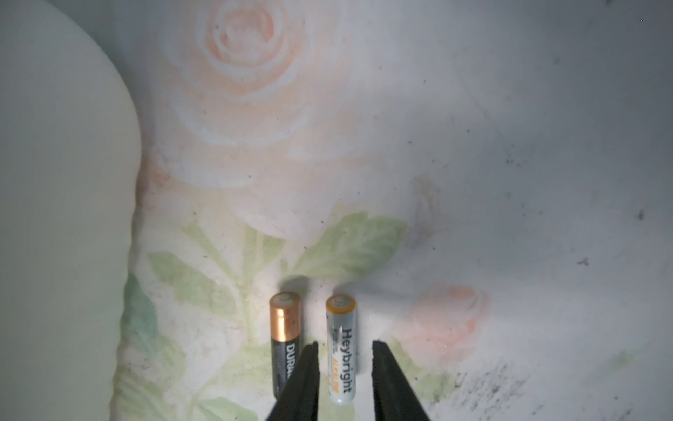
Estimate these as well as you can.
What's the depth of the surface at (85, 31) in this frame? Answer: Looks like 9.1 centimetres.
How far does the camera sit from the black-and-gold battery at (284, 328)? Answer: Somewhere near 10.5 centimetres.
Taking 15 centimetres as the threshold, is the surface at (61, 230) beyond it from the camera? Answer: no
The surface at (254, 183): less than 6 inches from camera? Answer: yes
